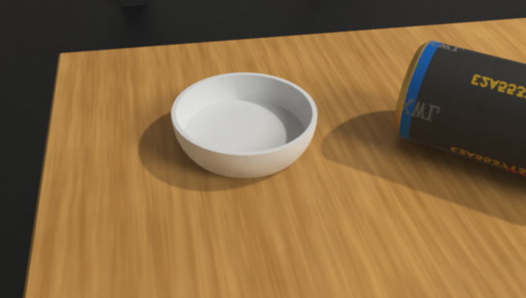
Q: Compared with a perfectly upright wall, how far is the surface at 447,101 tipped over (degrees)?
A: 29
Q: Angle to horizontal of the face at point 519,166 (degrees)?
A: 66
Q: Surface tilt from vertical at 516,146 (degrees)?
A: 2
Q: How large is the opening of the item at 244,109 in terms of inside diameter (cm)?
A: 8.9
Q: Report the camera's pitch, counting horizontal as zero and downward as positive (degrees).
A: 38
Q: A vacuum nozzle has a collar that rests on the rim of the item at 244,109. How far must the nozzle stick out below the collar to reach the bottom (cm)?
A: 1.8
